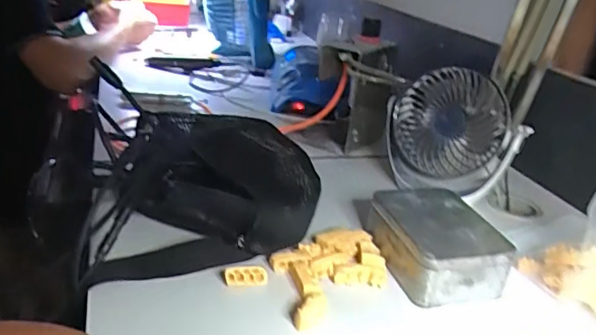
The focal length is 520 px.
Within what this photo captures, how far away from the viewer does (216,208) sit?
19.23 inches

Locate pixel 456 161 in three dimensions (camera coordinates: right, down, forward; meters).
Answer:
(0.190, -0.007, 0.625)

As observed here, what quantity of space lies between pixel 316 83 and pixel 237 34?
1.111 feet

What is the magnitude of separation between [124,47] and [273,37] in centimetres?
39.0

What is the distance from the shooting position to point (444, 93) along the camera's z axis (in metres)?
0.60

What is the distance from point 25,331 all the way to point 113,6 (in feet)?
3.12

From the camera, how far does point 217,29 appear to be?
109.9cm

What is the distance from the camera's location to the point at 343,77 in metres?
0.73

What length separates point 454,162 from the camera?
626 millimetres

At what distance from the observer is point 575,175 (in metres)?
0.64

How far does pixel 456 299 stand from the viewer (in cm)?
45.4

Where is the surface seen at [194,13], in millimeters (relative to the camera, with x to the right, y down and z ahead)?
(-265, -394, 1340)

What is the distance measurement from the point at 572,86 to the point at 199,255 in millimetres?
467

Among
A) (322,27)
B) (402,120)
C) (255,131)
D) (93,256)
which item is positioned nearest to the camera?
(93,256)

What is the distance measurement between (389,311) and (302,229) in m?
0.11

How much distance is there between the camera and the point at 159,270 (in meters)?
0.45

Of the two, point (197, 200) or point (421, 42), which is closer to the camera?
point (197, 200)

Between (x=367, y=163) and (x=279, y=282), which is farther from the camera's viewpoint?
(x=367, y=163)

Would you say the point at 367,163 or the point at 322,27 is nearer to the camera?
the point at 367,163

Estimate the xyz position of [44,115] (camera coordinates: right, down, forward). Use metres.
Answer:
(-0.500, -0.102, 1.035)

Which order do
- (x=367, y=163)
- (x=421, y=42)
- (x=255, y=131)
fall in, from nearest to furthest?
(x=255, y=131) < (x=367, y=163) < (x=421, y=42)

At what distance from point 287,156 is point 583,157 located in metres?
0.37

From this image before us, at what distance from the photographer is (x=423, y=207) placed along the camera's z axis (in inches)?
19.73
